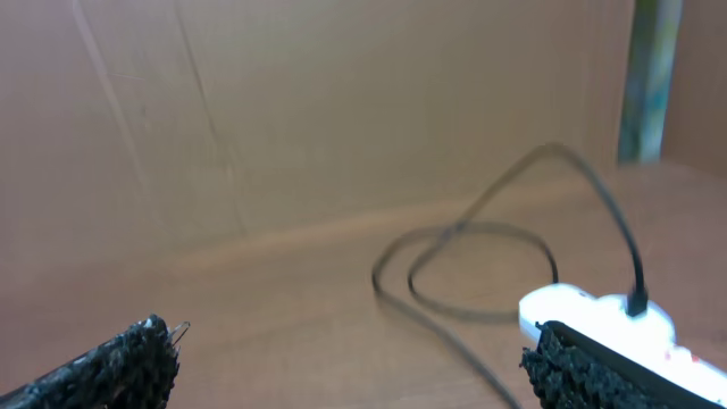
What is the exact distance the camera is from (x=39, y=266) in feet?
2.096

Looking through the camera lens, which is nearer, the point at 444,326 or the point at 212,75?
the point at 444,326

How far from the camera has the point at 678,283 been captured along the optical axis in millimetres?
367

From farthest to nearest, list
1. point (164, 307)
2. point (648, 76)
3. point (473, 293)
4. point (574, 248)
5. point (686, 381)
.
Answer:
point (648, 76), point (164, 307), point (574, 248), point (473, 293), point (686, 381)

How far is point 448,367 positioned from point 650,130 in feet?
1.979

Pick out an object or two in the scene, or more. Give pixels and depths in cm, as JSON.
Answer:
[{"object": "socket", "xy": [591, 312], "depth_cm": 28.3}]

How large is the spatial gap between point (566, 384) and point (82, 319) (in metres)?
0.606

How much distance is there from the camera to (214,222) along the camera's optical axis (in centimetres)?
63.6

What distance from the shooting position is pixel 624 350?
0.806 ft

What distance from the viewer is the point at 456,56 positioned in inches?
22.48

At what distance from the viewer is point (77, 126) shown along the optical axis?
1.857ft

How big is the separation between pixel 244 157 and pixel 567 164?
0.556 meters

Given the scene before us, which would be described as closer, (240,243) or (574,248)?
(574,248)

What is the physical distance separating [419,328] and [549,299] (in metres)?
0.126

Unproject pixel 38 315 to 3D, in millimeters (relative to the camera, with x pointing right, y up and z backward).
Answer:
(-466, -162, -528)

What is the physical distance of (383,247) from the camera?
1.763 feet

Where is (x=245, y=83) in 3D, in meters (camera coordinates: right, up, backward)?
(-0.176, 0.183, -0.564)

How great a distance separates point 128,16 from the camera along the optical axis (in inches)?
20.50
